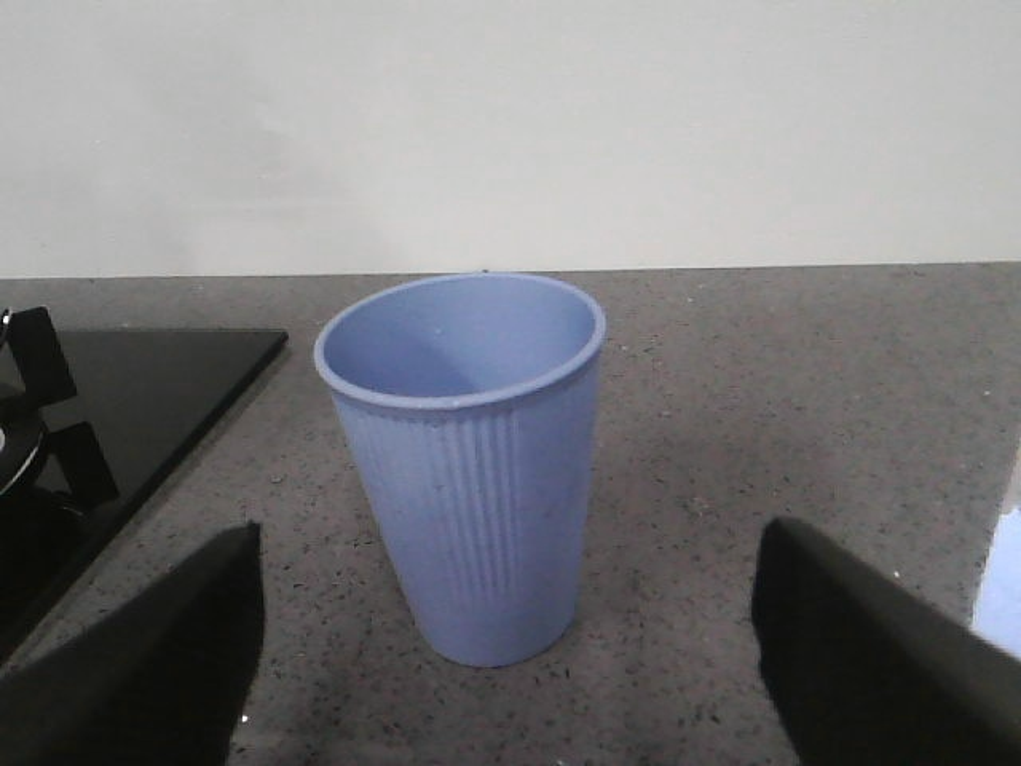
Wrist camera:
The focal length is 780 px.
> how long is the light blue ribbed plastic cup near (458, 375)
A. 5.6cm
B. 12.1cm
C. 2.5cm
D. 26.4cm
B. 12.1cm
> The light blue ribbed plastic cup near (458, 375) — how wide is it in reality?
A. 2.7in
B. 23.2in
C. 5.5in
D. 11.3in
A. 2.7in
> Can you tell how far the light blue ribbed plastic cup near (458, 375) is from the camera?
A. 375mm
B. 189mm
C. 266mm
C. 266mm
